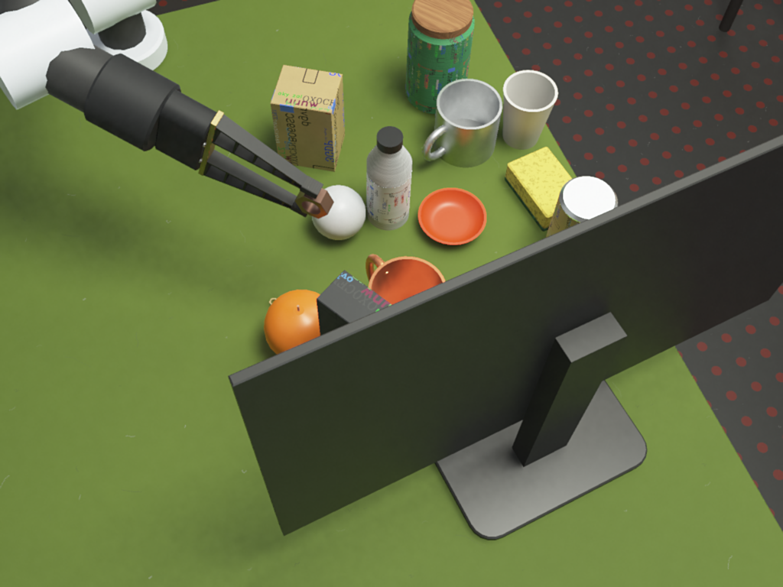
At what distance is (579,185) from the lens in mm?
1021

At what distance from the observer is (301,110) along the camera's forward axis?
1079mm

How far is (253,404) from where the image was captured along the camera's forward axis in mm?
579

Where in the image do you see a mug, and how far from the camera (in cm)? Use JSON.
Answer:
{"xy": [465, 111], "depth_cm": 120.5}

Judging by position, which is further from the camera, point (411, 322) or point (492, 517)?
point (492, 517)

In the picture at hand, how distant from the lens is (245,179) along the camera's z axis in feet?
3.032

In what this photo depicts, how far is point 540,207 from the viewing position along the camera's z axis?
111.3 centimetres

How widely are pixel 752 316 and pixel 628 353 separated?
1.099 metres

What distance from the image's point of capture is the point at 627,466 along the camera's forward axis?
3.203 feet

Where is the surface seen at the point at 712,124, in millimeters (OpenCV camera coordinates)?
(757, -398, 2123)

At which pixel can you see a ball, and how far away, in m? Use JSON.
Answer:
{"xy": [342, 214], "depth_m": 1.071}

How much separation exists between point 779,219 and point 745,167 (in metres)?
0.160

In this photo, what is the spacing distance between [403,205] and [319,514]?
40.8cm

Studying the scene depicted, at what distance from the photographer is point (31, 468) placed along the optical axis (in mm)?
974

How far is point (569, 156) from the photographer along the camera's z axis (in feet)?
6.789

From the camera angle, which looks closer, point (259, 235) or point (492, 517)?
point (492, 517)

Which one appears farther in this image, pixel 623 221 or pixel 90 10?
pixel 90 10

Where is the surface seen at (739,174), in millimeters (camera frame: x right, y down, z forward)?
(251, -86, 649)

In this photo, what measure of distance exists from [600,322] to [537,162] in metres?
0.433
